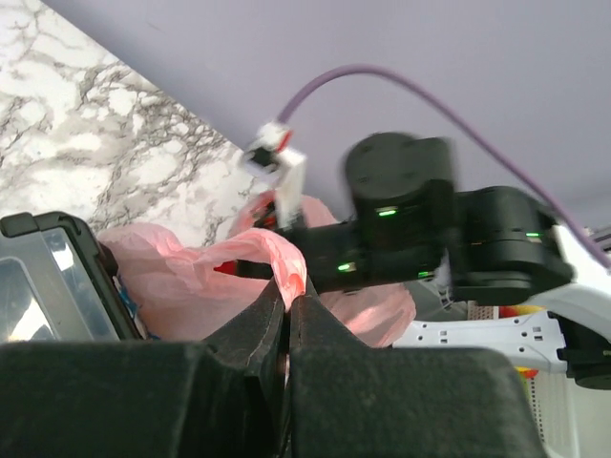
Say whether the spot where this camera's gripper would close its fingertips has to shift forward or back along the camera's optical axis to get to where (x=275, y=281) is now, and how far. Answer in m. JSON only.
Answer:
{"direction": "back", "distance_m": 0.021}

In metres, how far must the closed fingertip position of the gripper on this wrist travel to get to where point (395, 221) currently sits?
0.112

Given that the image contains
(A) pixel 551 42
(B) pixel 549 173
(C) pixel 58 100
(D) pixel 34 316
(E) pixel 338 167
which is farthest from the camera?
(E) pixel 338 167

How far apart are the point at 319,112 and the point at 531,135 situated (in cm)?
32.8

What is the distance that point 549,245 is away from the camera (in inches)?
10.52

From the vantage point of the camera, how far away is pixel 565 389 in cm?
80.5

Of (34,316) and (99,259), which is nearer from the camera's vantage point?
(34,316)

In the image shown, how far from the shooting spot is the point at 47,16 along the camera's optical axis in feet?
1.883

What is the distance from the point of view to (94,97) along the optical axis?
566mm

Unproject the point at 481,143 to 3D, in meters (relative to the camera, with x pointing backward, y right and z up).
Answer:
(-0.581, 0.271, 0.141)

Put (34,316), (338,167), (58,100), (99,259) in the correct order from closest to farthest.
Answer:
1. (34,316)
2. (99,259)
3. (58,100)
4. (338,167)

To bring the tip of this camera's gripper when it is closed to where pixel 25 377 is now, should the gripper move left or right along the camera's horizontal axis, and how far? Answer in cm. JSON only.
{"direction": "left", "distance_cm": 1.8}

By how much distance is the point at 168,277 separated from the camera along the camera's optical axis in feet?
1.012

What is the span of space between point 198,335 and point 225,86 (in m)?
0.476

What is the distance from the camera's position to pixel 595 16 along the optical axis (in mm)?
426

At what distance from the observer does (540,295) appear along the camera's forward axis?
294 millimetres

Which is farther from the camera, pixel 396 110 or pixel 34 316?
pixel 396 110

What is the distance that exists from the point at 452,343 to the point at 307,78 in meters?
0.442

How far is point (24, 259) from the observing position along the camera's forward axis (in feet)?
0.837

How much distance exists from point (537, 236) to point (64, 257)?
33.8cm

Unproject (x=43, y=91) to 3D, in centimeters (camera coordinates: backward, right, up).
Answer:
(-52.4, -37.5, 20.2)

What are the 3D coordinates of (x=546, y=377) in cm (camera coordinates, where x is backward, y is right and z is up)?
(-84.6, 54.6, -32.9)

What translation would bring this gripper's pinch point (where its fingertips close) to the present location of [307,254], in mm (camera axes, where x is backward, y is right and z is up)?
(-147, 6, 2)

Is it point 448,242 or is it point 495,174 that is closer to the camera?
point 448,242

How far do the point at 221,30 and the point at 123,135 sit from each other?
0.221 m

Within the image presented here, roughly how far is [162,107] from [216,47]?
136 mm

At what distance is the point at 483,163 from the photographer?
61.2 centimetres
